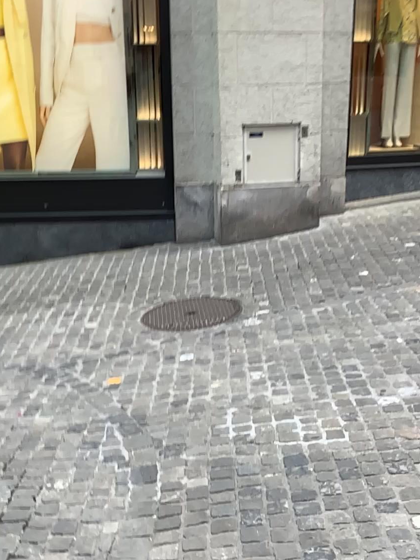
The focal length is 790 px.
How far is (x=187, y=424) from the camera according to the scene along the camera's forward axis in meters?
3.72

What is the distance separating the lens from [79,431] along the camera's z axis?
3.72 meters

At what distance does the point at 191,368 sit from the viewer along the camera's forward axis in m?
4.47

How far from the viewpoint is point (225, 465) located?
3267mm

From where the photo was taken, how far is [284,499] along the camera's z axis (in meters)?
2.94

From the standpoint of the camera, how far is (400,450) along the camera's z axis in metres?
3.20

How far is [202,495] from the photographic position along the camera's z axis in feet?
9.97

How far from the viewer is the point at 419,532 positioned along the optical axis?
2607 millimetres

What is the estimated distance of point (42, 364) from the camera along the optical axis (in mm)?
4735
